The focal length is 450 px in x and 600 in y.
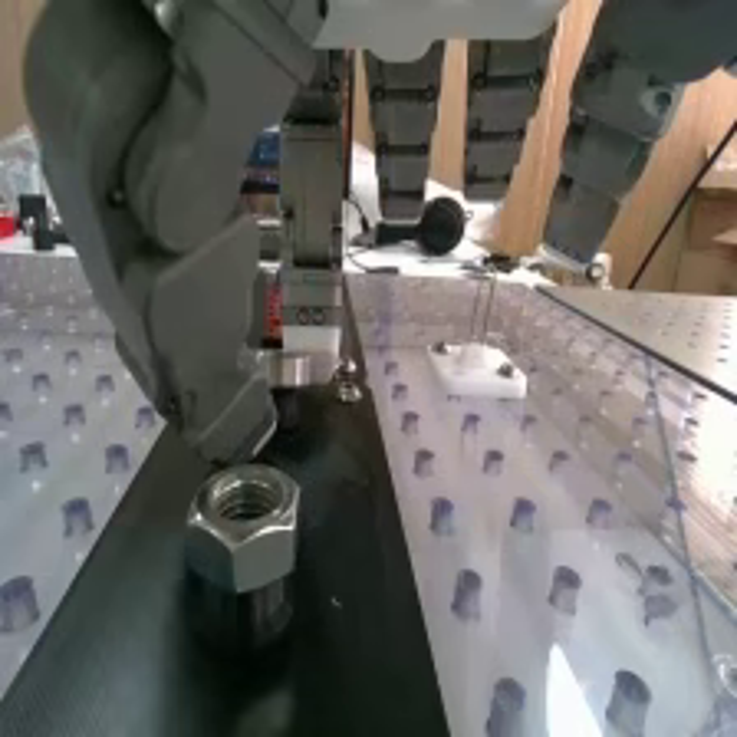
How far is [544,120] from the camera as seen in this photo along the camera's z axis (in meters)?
2.457

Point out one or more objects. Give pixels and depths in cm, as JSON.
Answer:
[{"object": "hex nut", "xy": [245, 524], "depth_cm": 7.3}]

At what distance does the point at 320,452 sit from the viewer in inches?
5.17

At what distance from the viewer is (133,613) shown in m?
0.080

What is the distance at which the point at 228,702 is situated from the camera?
2.70 inches

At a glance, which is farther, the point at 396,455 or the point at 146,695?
the point at 396,455

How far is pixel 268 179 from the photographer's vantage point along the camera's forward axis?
3.165 feet

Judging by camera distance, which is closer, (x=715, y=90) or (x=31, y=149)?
(x=31, y=149)

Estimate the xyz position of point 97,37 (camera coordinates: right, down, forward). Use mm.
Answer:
(-40, -36, 65)

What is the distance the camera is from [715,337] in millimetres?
318

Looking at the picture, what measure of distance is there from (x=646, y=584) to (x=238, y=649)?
94 millimetres

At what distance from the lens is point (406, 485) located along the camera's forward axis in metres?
0.137

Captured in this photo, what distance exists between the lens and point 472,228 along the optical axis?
1.102 m

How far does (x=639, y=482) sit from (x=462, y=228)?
0.869m

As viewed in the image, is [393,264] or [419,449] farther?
[393,264]

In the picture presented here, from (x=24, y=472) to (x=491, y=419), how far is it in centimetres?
15.5

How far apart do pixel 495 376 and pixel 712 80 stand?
327.8cm

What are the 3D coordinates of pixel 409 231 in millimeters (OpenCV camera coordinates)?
(83, -231, 1027)
